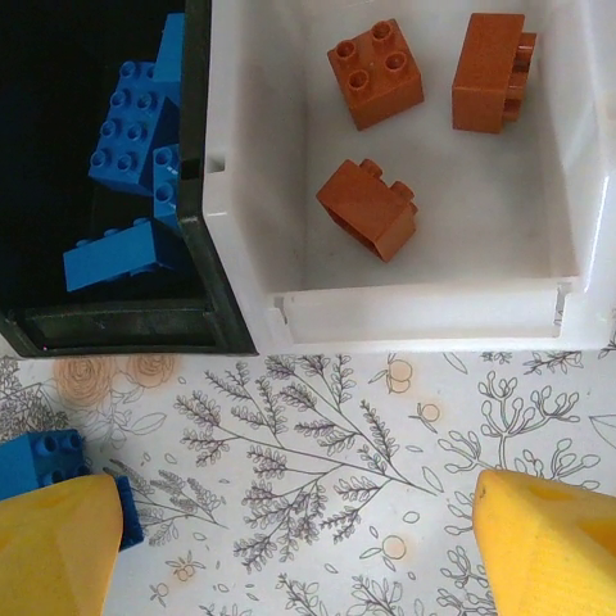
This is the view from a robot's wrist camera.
> How far the fingers are from the blue legos at (127, 128)?
8.2 inches
